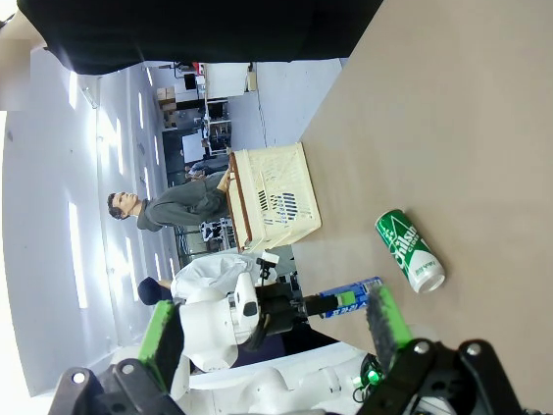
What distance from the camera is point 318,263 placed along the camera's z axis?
104.4 cm

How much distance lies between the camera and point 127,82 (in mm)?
5000

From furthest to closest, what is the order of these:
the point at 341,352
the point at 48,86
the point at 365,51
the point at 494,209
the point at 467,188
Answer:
1. the point at 48,86
2. the point at 341,352
3. the point at 365,51
4. the point at 467,188
5. the point at 494,209

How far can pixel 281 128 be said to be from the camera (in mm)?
3393

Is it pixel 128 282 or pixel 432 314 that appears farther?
pixel 128 282

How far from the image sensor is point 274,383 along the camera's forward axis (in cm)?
102.0

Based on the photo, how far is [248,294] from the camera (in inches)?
22.84

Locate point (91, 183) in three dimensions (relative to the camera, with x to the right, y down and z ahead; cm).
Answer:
(-232.4, -29.1, 400.4)

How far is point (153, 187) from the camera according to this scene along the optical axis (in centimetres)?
489.1

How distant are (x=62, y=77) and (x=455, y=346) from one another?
4.17 metres

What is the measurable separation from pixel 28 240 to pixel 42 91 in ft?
4.84

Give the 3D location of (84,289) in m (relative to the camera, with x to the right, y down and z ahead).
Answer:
(-1.965, 0.847, 3.175)

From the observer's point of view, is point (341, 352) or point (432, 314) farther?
point (341, 352)

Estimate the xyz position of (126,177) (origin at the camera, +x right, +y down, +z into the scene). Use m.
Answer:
(-2.164, -0.436, 4.770)

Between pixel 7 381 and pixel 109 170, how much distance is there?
3420mm

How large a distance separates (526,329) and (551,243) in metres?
0.11

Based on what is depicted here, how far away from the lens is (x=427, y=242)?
1.604 feet

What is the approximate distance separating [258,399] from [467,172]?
92.2 centimetres

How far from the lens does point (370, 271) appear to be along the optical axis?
69.8 cm

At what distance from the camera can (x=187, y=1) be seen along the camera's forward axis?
1.623 feet

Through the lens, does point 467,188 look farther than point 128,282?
No

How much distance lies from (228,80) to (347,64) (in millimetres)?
3528

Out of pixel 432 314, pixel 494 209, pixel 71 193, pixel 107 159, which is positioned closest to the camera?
pixel 494 209
